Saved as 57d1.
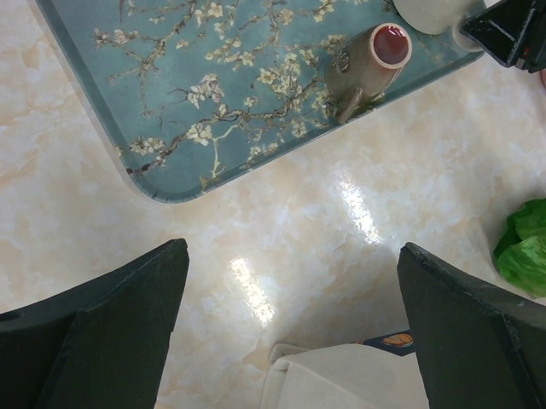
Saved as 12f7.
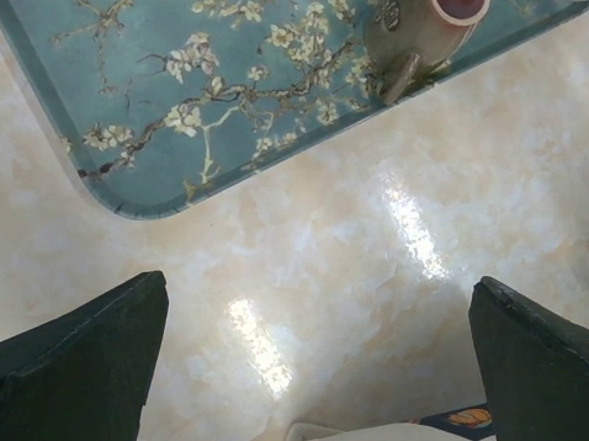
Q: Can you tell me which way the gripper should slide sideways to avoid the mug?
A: left
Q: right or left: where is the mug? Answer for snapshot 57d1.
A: right
